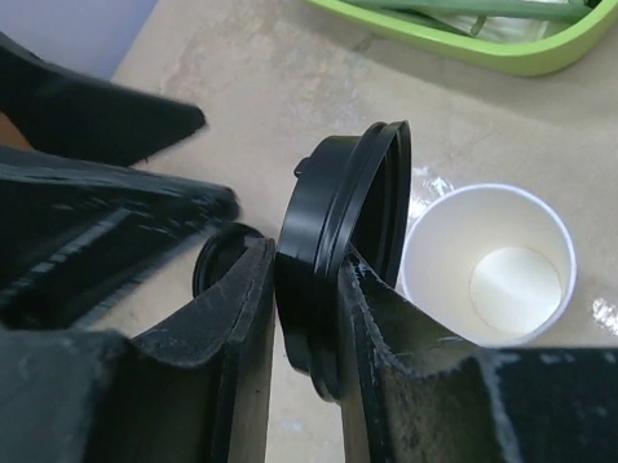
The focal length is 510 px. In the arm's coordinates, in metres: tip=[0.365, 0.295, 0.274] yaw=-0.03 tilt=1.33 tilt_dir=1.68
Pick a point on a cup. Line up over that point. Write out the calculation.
Cup: at (489, 264)
Where the gripper would land: (496, 344)
Error right in the image ≈ 0.004 m
Error up in the image ≈ 0.055 m
Image right, in the arm's axes = (cos(yaw), sin(yaw)) = (cos(-0.03), sin(-0.03)) = (1.000, -0.030)
Image up, in the arm's axes = (-sin(yaw), cos(yaw)) = (0.030, 1.000)
Move = error right · image right + error up · image up = 0.004 · (1.000, -0.030) + 0.055 · (0.030, 1.000) = (0.006, 0.055) m
New position = tip + move = (0.365, 0.295) + (0.006, 0.055) = (0.371, 0.350) m
Distance to move = √(0.006² + 0.055²) = 0.055 m
Lined up before the move (within 0.02 m)? 0.055 ≥ 0.02, so no
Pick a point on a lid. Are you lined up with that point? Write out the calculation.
Lid: at (237, 238)
Where the gripper would land: (496, 344)
Error right in the image ≈ -0.212 m
Error up in the image ≈ 0.106 m
Image right, in the arm's axes = (cos(yaw), sin(yaw)) = (cos(-0.03), sin(-0.03)) = (1.000, -0.030)
Image up, in the arm's axes = (-sin(yaw), cos(yaw)) = (0.030, 1.000)
Move = error right · image right + error up · image up = -0.212 · (1.000, -0.030) + 0.106 · (0.030, 1.000) = (-0.209, 0.112) m
New position = tip + move = (0.365, 0.295) + (-0.209, 0.112) = (0.156, 0.407) m
Distance to move = √((-0.209)² + 0.112²) = 0.237 m
Lined up (within 0.02 m)? 0.237 ≥ 0.02, so no
